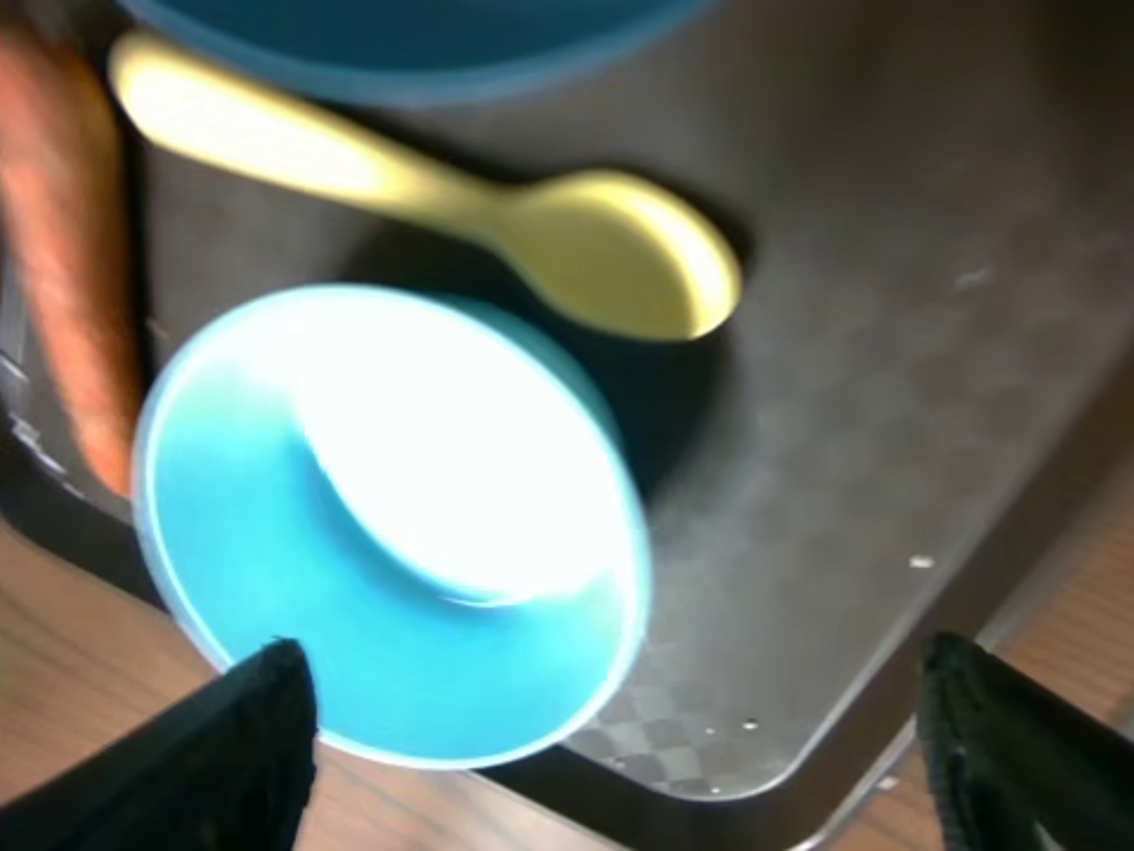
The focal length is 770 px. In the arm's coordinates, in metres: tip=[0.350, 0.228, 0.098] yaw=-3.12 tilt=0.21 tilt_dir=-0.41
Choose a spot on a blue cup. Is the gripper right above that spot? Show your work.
Blue cup: at (457, 684)
Spot straight below the gripper: (682, 418)
Gap right in the image ≈ -0.052 m
Gap up in the image ≈ -0.067 m
Image right, in the arm's axes = (cos(yaw), sin(yaw)) = (cos(-3.12), sin(-3.12)) = (-1.000, -0.022)
Image up, in the arm's axes = (-sin(yaw), cos(yaw)) = (0.022, -1.000)
Move = gap right × image right + gap up × image up = -0.052 × (-1.000, -0.022) + (-0.067) × (0.022, -1.000) = (0.051, 0.068) m
Target = tip + move = (0.350, 0.228) + (0.051, 0.068) = (0.401, 0.296) m
Length of the move = √(0.051² + 0.068²) = 0.085 m
Lined up (within 0.02 m)? 0.085 ≥ 0.02, so no
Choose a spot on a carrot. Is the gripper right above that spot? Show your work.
Carrot: at (36, 102)
Spot straight below the gripper: (682, 418)
Gap right in the image ≈ -0.147 m
Gap up in the image ≈ 0.074 m
Image right, in the arm's axes = (cos(yaw), sin(yaw)) = (cos(-3.12), sin(-3.12)) = (-1.000, -0.022)
Image up, in the arm's axes = (-sin(yaw), cos(yaw)) = (0.022, -1.000)
Move = gap right × image right + gap up × image up = -0.147 × (-1.000, -0.022) + 0.074 × (0.022, -1.000) = (0.149, -0.071) m
Target = tip + move = (0.350, 0.228) + (0.149, -0.071) = (0.499, 0.157) m
Length of the move = √(0.149² + (-0.071)²) = 0.165 m
Lined up (within 0.02 m)? 0.165 ≥ 0.02, so no
